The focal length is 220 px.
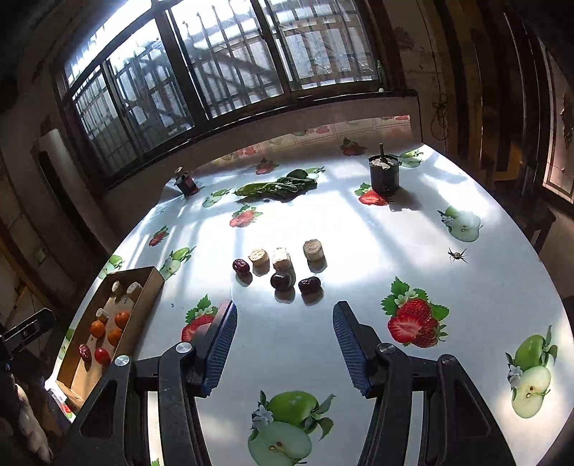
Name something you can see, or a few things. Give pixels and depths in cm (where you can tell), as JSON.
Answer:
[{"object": "cardboard box", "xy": [144, 286]}, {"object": "dark plum", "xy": [281, 280], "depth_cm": 27.3}, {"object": "table", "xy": [359, 229], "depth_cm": 32.5}]

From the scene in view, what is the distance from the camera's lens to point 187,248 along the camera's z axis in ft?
1.414

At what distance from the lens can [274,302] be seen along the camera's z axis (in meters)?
0.272

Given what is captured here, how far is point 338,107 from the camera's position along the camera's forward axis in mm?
1027

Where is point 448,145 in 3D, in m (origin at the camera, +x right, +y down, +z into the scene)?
(1.061, -0.658, 1.006)

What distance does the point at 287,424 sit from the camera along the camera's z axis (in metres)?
0.156

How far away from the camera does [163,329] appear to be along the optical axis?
0.282 m

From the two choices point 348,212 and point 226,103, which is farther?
point 226,103

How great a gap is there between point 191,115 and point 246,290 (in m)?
1.478

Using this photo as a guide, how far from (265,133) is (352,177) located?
0.928 metres

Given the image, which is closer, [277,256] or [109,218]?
[277,256]

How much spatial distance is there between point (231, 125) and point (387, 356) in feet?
4.545

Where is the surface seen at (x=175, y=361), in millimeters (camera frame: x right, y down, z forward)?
(-39, 42, 65)

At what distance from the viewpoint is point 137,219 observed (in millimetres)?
1674

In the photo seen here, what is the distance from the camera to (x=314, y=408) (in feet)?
0.532

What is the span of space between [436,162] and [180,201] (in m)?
0.744

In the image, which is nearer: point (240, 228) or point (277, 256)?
point (277, 256)

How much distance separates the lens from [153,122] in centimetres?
126.9
